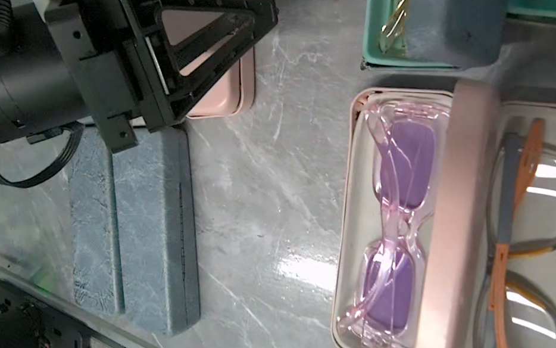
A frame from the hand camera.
[request] Depth reading at point (502, 234)? Answer in a sentence.
[reply] Along the camera's viewing axis, point (502, 234) is 8.2 inches out.
[request] Pick the nearer of point (287, 159) and point (532, 248). Answer in a sentence.
[reply] Depth-wise, of point (287, 159) and point (532, 248), the nearer is point (532, 248).
[request] Does point (15, 281) lie beyond 14 inches of the camera?
[reply] yes
[request] what is distance of point (494, 240) to the camera
Answer in a sentence.
[reply] Point (494, 240) sits 9.0 inches from the camera.
[request] What's the distance between point (494, 240) and point (287, 159)? Answer in a sentence.
[reply] The distance of point (494, 240) from point (287, 159) is about 5.6 inches.
[request] What depth does the camera see point (276, 335) at? Answer in a sentence.
[reply] Point (276, 335) has a depth from the camera of 12.4 inches.
[request] Give me the depth of point (443, 0). Answer in a sentence.
[reply] From where the picture was taken, point (443, 0) is about 6.2 inches away.
